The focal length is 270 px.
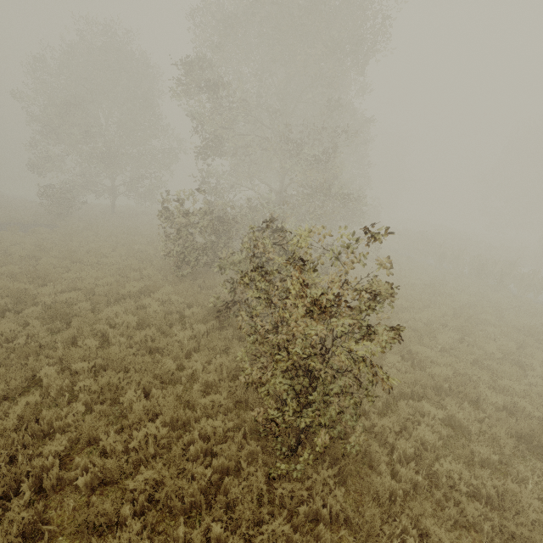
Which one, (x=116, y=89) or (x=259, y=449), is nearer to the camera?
(x=259, y=449)

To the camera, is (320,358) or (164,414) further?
(164,414)

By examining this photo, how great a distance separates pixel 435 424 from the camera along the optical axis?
19.7ft

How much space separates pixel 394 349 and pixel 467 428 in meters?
2.76

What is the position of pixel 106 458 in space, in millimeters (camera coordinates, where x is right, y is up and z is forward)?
(-2904, -3292, 4777)

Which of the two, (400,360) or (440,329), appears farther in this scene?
(440,329)

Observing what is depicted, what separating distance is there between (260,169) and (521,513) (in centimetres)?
2216

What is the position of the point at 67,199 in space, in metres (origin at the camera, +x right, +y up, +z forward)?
(-16.77, 5.89, 22.31)

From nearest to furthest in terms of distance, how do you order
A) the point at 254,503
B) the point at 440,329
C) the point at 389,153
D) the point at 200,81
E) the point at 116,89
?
1. the point at 254,503
2. the point at 440,329
3. the point at 200,81
4. the point at 116,89
5. the point at 389,153

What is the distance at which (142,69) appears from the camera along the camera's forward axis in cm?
2239

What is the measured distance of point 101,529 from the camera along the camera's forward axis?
3684 millimetres

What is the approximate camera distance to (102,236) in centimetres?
1942

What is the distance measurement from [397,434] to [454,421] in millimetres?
1541

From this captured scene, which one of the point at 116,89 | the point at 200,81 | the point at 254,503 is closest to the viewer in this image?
the point at 254,503

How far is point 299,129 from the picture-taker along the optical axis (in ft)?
71.2

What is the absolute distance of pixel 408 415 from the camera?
6.17 meters

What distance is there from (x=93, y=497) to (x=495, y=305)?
16388 mm

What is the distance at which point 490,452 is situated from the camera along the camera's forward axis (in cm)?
526

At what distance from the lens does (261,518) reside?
405 cm

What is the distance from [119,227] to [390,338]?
22049 millimetres

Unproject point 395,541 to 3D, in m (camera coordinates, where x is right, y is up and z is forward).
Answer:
(1.70, -3.70, 3.72)

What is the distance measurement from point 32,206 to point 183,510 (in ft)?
109

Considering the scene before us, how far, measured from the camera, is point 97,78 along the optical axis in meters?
21.1
